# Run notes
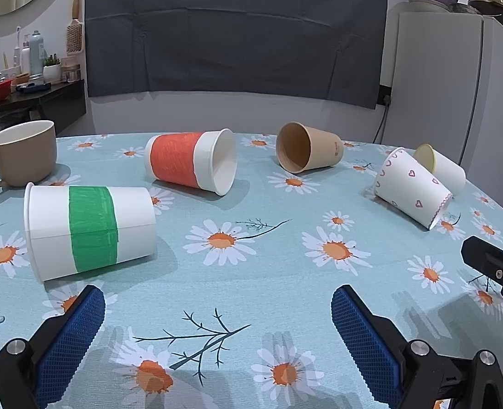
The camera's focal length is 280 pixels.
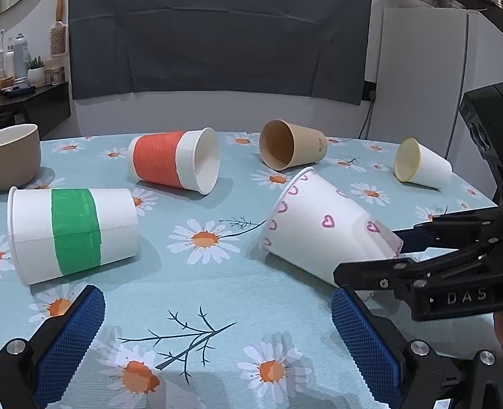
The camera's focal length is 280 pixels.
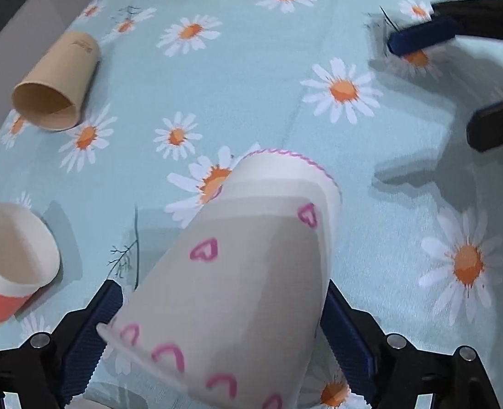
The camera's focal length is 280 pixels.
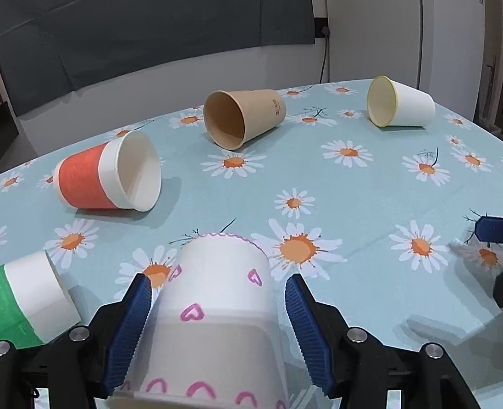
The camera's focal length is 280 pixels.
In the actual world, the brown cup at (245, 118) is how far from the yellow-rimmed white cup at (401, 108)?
Somewhere around 21.4 centimeters.

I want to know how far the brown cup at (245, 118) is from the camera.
The brown cup at (245, 118) sits about 28.6 centimeters away.

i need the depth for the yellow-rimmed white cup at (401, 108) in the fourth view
The camera is 32.2 centimeters from the yellow-rimmed white cup at (401, 108) in the fourth view.

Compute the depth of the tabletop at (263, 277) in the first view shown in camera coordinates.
Estimated at 20.9 centimeters.

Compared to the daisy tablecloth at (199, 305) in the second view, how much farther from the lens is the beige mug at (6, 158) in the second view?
That's about 5.7 centimeters.

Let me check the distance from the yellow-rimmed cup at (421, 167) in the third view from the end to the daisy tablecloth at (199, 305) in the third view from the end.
It comes to 38.4 centimeters.

